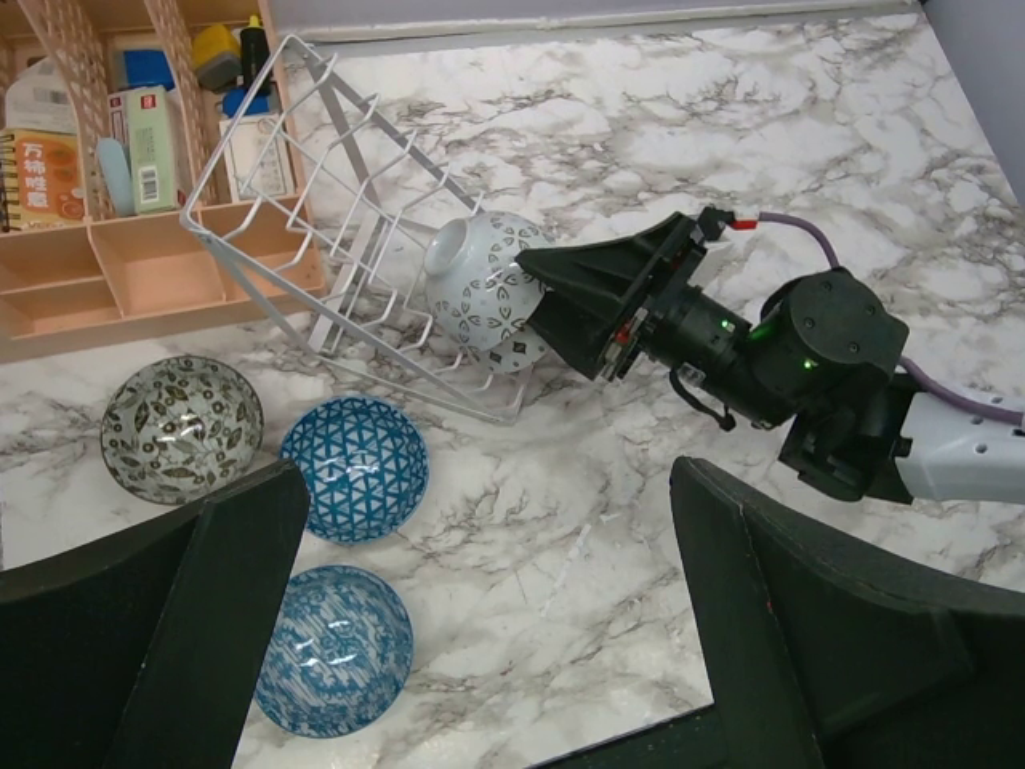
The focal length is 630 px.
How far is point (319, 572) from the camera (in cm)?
47.1
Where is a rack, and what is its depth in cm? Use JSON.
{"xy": [98, 281], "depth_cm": 50.3}
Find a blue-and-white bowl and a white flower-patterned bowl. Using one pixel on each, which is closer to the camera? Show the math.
Blue-and-white bowl: pixel (340, 652), depth ≈ 49.7 cm
White flower-patterned bowl: pixel (482, 300), depth ≈ 44.5 cm
Compare the depths: 44.5 < 49.7
Answer: white flower-patterned bowl
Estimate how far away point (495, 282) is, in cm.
44.3
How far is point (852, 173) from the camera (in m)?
0.731
